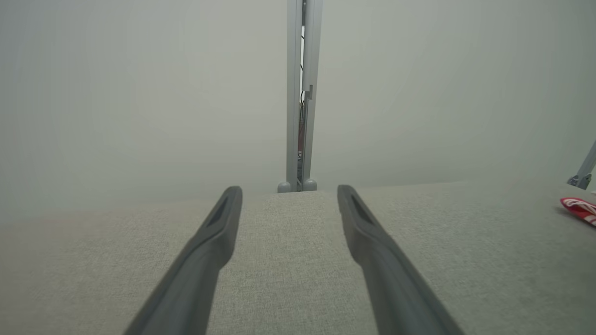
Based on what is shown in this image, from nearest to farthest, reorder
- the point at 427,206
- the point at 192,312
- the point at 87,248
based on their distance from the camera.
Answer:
the point at 192,312
the point at 87,248
the point at 427,206

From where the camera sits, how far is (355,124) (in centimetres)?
63.5

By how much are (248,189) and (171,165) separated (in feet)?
0.655

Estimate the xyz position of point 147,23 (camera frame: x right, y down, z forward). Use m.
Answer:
(-0.299, -0.287, 0.467)

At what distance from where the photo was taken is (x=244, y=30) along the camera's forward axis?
508 mm

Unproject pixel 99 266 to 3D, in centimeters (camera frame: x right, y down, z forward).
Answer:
(-20.1, 10.1, 22.9)

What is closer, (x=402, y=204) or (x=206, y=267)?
(x=206, y=267)

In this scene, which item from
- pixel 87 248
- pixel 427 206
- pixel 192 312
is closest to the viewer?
pixel 192 312

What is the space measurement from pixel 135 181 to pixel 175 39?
1.139ft

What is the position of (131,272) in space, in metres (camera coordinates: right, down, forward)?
(-0.163, 0.103, 0.223)

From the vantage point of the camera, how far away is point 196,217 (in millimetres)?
315

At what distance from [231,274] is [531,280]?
0.289m

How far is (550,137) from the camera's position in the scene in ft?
2.450

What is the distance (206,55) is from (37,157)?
45.8 cm

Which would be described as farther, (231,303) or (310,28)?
(310,28)

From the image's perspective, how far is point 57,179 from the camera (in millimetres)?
542

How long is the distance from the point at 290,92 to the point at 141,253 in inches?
17.75

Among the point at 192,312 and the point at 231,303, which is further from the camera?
the point at 231,303

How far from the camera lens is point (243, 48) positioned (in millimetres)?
520

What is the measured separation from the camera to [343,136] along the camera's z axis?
0.643 m

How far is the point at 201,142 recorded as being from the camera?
57.5 cm

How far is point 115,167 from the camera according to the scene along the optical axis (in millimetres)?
560

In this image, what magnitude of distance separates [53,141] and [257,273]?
607 mm
